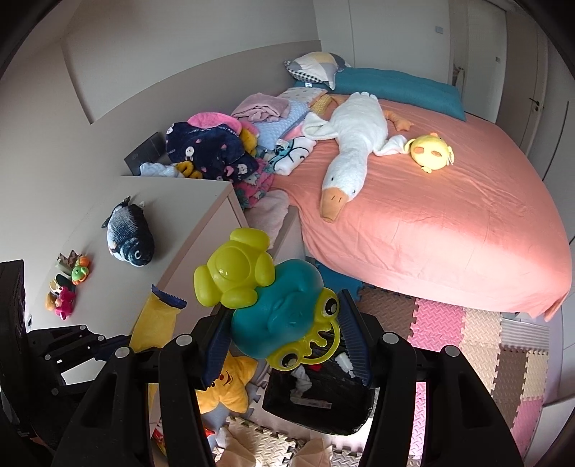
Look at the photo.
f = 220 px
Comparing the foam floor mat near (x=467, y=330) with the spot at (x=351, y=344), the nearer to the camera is the spot at (x=351, y=344).
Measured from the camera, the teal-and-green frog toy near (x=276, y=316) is 87mm away.
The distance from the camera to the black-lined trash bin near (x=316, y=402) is 680mm.
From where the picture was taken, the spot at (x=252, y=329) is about 87mm away.
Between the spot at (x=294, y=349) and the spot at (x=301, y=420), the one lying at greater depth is the spot at (x=301, y=420).
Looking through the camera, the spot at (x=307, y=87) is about 1403mm away.
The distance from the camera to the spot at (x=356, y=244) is 785mm.
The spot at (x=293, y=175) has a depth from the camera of 803mm.
